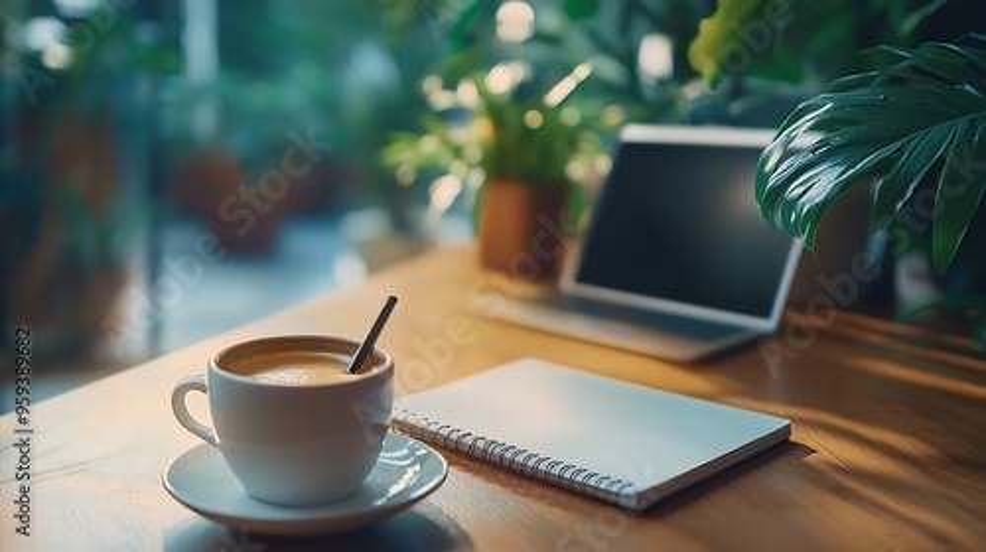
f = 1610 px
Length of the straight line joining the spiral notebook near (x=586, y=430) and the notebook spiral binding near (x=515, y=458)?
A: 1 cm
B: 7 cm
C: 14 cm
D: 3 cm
B
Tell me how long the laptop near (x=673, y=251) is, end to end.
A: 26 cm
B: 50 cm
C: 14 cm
A
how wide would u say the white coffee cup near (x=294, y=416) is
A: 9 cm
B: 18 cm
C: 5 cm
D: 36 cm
A
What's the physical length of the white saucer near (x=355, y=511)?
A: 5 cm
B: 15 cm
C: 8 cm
B
